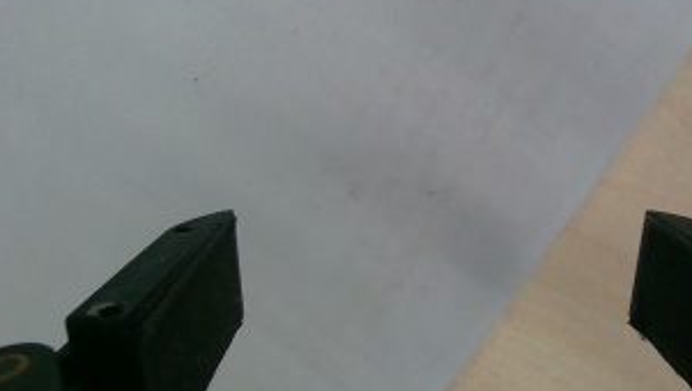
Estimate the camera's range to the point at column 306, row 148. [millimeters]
The camera is 183 mm from the point at column 306, row 148.
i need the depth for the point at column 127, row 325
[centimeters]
That's 6.5 cm.
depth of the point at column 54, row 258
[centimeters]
About 20.7 cm.
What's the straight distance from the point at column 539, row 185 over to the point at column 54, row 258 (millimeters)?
About 188 mm.
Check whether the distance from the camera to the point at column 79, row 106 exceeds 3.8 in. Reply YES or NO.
YES
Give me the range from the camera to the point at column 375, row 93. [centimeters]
I'd say 17.7 cm.
